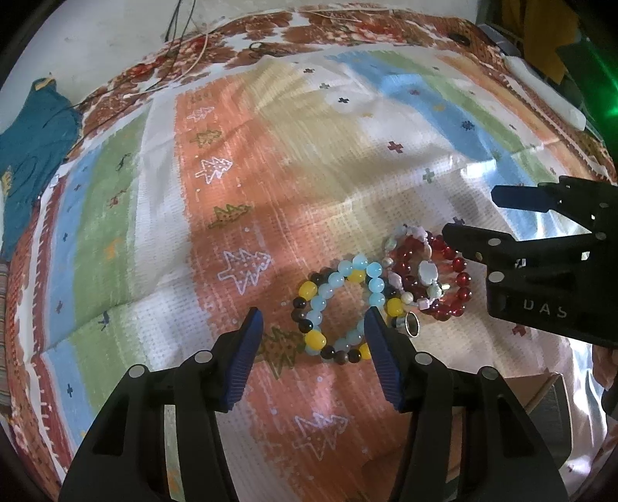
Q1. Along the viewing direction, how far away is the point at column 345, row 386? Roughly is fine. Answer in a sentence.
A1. It's 15 centimeters away.

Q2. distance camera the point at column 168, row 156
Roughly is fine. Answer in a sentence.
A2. I'd say 25 centimeters.

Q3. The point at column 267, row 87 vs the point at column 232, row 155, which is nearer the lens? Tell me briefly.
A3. The point at column 232, row 155, I think.

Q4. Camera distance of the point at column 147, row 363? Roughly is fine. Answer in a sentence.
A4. I'd estimate 14 centimeters.

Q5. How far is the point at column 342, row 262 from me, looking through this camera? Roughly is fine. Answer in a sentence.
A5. The depth is 17 centimeters.

